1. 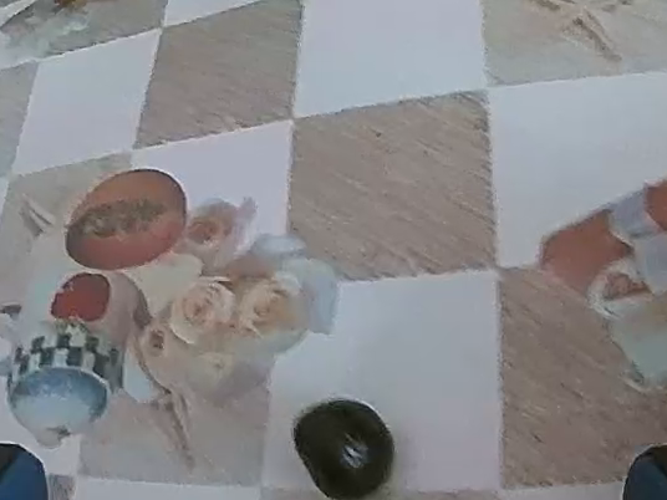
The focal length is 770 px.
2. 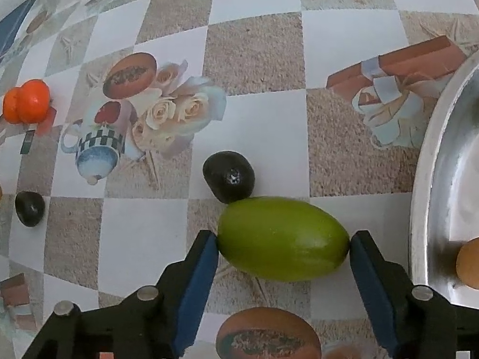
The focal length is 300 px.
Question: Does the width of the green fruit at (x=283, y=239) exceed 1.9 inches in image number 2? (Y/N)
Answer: N

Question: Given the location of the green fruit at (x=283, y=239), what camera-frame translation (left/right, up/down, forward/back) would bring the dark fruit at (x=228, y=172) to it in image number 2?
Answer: 1.0 inches right, 1.0 inches down and 0.9 inches back

